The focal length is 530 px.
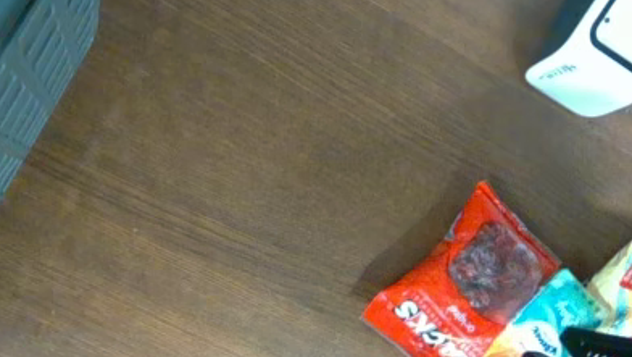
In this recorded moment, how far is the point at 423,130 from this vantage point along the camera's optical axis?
1.650 ft

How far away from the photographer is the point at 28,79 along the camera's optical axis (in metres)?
0.257

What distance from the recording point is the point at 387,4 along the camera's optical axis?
50.3 cm

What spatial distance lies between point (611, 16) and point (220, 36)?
1.108 ft

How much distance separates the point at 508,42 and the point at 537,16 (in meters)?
0.044

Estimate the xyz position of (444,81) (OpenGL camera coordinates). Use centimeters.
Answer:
(11.9, 9.1, -51.4)

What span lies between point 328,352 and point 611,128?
37.0cm

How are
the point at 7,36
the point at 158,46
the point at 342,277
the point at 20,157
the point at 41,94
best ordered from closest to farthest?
the point at 7,36 < the point at 41,94 < the point at 20,157 < the point at 158,46 < the point at 342,277

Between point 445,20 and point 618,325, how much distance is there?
12.71 inches

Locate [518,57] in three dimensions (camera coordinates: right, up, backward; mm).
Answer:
(196, 118, -540)

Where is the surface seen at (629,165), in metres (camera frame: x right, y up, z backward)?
(0.318, 0.012, -0.570)

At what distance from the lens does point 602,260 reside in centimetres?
55.2

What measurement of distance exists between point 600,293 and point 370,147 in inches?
9.82

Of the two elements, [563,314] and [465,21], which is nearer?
[563,314]

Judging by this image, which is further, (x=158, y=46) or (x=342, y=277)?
(x=342, y=277)

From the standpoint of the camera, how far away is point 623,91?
50.0cm

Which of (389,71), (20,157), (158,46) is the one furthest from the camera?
(389,71)

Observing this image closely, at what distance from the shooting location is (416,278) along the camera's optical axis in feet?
1.508

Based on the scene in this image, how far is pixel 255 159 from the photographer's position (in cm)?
45.2

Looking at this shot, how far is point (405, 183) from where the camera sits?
49.3cm

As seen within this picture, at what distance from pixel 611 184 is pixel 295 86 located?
1.122ft

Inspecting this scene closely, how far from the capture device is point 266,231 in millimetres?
450

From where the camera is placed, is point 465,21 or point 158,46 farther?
point 465,21
